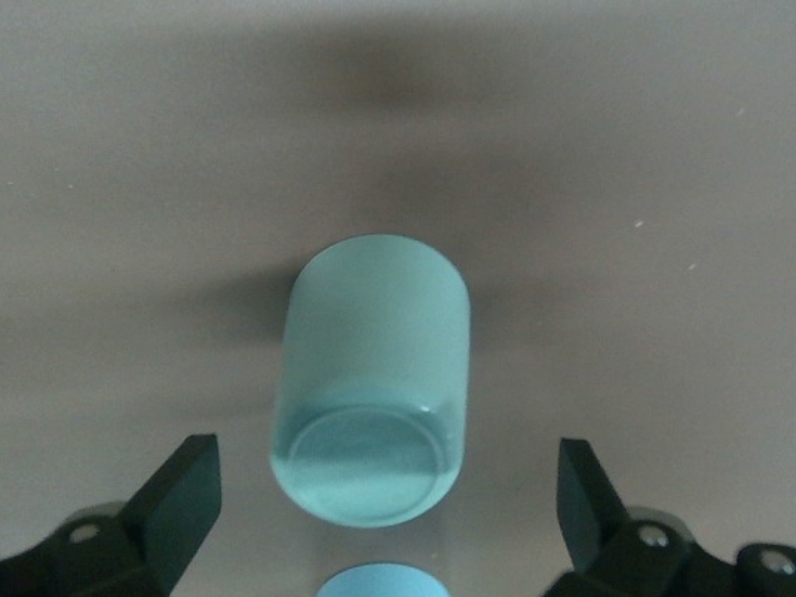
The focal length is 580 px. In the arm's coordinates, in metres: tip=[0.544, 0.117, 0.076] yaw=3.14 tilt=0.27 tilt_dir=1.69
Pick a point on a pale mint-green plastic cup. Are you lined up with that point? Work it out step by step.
Pale mint-green plastic cup: pixel (367, 441)
Going straight down, the gripper lands at: (395, 452)
Offset right in the image ~ -0.007 m
Offset up in the image ~ 0.008 m
Image right, in the arm's axes = (cos(yaw), sin(yaw)) = (cos(3.14), sin(3.14)) = (-1.000, 0.002)
Image up, in the arm's axes = (-sin(yaw), cos(yaw)) = (-0.002, -1.000)
Move = offset right * image right + offset up * image up = -0.007 * (-1.000, 0.002) + 0.008 * (-0.002, -1.000) = (0.007, -0.008) m
Goal = tip + move = (0.544, 0.117) + (0.007, -0.008) = (0.551, 0.109) m
Distance to move = sqrt(0.007**2 + (-0.008)**2) = 0.011 m
Lined up (within 0.02 m)? 0.011 < 0.02, so yes
